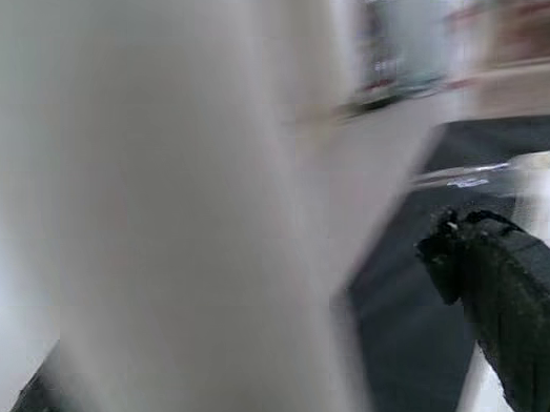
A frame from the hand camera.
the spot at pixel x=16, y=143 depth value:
6.7 cm
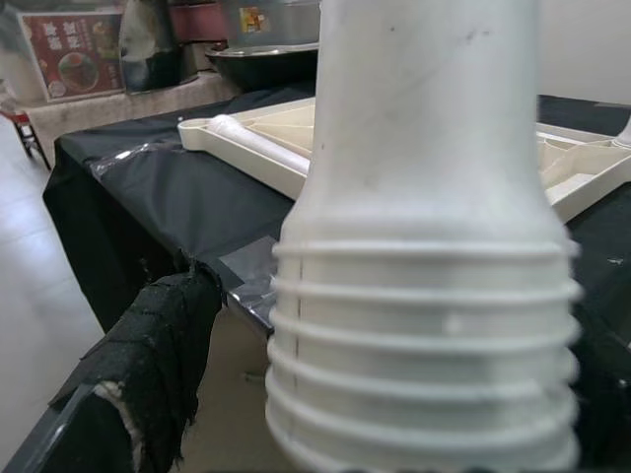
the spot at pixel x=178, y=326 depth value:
7.5 cm
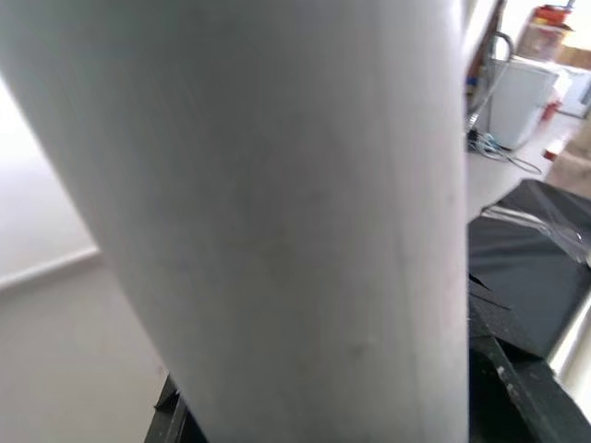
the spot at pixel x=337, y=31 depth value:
4.6 cm
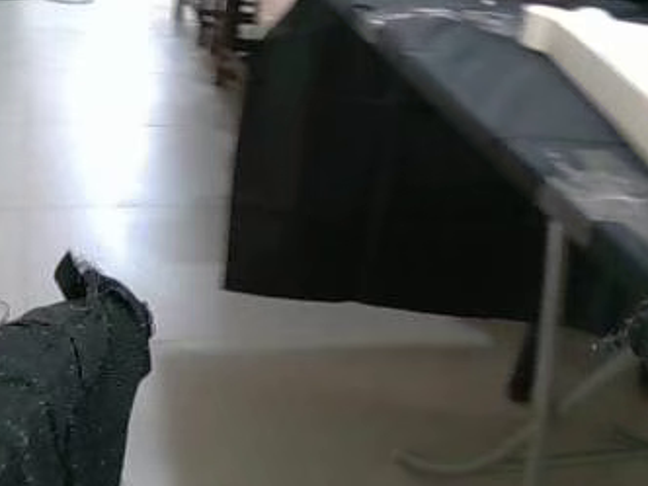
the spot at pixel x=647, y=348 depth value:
10.4 cm
